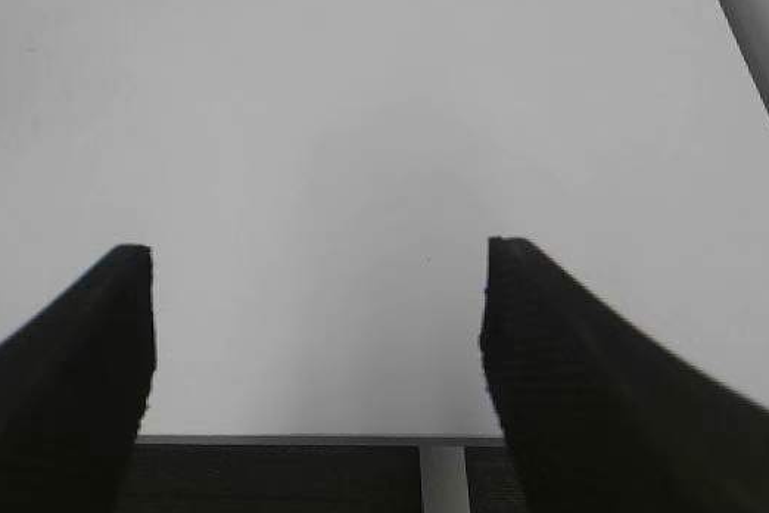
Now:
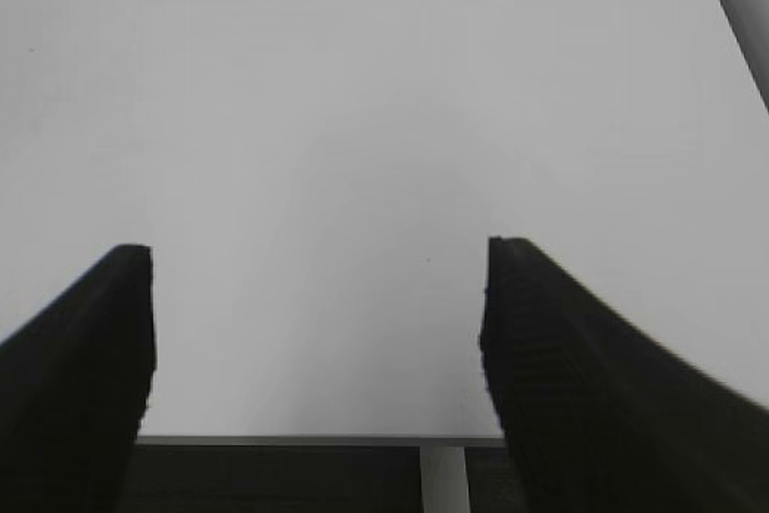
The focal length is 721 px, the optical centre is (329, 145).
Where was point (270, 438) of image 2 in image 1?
[270, 439]
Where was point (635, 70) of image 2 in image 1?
[635, 70]
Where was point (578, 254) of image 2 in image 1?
[577, 254]
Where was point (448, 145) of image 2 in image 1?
[448, 145]
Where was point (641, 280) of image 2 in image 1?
[641, 281]
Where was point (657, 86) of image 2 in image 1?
[657, 86]
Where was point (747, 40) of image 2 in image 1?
[746, 40]
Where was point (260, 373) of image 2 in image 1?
[260, 374]
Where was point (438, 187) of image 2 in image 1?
[438, 188]
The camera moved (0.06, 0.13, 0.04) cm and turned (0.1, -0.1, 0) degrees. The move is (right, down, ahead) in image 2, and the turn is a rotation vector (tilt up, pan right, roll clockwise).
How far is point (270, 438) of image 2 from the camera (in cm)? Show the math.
In image 1: (270, 439)
Lens distortion: small
Corrected for the turn = (270, 439) rotated by (-0.1, 0.1, 0) degrees = (271, 440)
Parallax in y = 440 − 438 = 2 px, too small to triangulate
Depth by eye ≈ 33.5 cm
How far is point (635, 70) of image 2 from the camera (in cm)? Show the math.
In image 1: (635, 70)
Lens distortion: small
Corrected for the turn = (635, 70) rotated by (-0.1, 0.1, 0) degrees = (636, 71)
Parallax in x = 636 − 635 = 1 px, too small to triangulate
Depth by eye ≈ 46.1 cm
